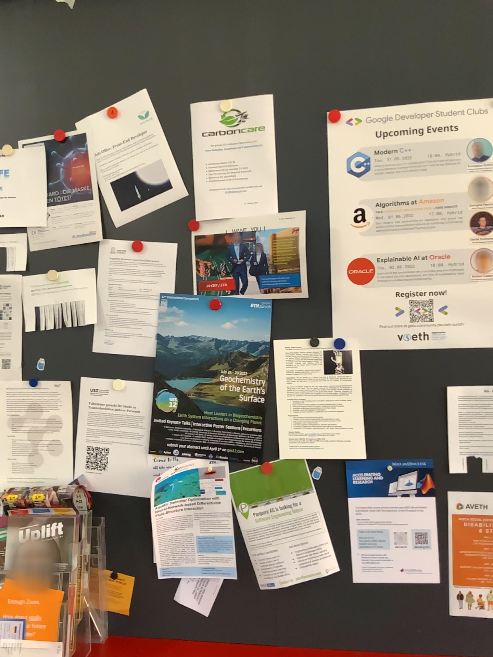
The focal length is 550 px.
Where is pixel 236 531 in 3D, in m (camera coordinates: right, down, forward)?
(-0.02, 0.53, 1.37)

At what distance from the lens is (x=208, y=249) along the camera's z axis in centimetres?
138

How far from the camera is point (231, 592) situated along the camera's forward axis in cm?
138

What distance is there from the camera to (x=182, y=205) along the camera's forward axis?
1.40 metres

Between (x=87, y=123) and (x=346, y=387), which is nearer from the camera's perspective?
(x=346, y=387)

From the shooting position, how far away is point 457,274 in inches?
50.7

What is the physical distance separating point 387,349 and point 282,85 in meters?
0.70

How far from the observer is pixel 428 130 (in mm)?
1296

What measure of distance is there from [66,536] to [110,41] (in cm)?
127

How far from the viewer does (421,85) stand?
4.29 feet

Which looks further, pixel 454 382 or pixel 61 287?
pixel 61 287

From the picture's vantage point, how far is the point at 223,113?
1375mm

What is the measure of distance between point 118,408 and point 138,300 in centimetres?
29

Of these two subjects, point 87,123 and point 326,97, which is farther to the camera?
point 87,123

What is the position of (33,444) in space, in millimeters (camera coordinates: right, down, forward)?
(-568, 329, 1466)

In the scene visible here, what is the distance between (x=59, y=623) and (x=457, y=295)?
121 cm

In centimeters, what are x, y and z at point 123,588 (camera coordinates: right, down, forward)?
(-32, 70, 143)

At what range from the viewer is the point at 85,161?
144 cm

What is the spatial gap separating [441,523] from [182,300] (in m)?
0.83

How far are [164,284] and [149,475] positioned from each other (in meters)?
0.49

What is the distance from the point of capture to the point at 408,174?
130 cm
